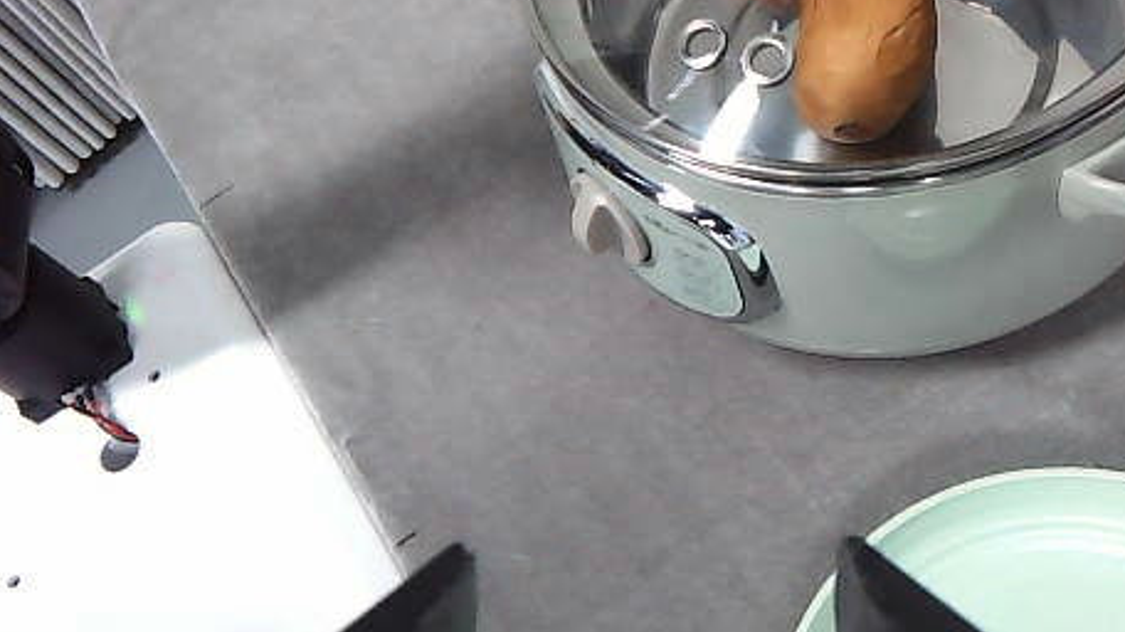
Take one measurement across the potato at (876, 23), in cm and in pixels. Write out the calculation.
Physical span ≈ 4.9 cm
Edge pixels: (799, 18), (937, 27)
Span in the image = √((937 - 799)² + (27 - 18)²) = 138 px
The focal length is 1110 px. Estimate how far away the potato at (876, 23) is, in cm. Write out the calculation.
Distance = focal length × physical span / span in the image = 1110 × 4.9 / 138 = 39.4 cm
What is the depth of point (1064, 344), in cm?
42.8
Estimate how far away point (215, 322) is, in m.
0.53
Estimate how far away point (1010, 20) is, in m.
0.47
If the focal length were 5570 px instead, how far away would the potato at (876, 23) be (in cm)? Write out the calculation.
Distance = focal length × physical span / span in the image = 5570 × 4.9 / 138 = 197.8 cm
